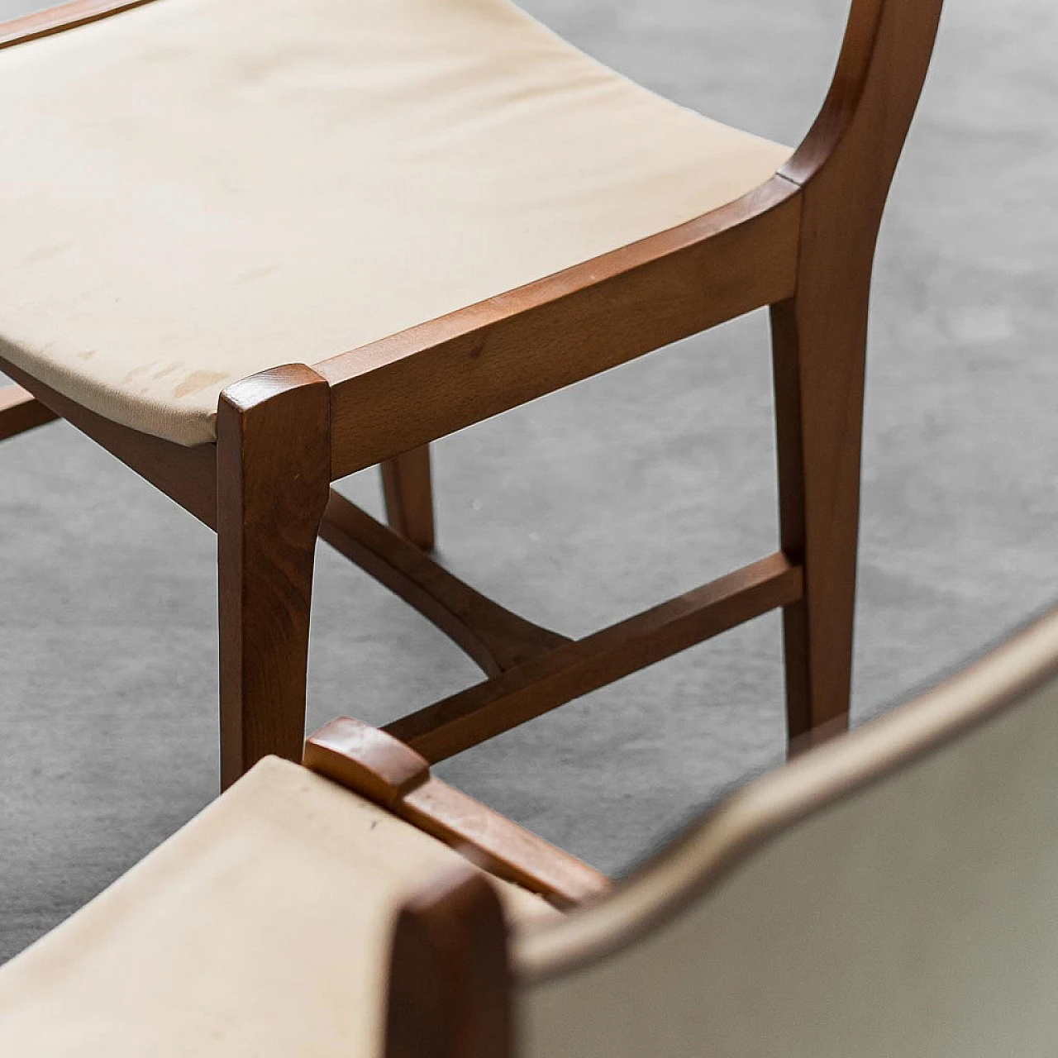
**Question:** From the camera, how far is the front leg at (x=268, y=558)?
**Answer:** I'd say 1.70 m.

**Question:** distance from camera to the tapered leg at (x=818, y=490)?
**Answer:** 2.02 m, roughly.

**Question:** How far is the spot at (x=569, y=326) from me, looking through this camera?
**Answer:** It's 1.77 m away.

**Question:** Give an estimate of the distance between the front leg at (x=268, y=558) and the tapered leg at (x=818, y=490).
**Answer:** 0.50 m

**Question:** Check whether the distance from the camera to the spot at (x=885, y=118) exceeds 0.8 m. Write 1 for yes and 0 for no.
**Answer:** 1

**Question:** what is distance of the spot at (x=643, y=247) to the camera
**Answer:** About 1.81 m.

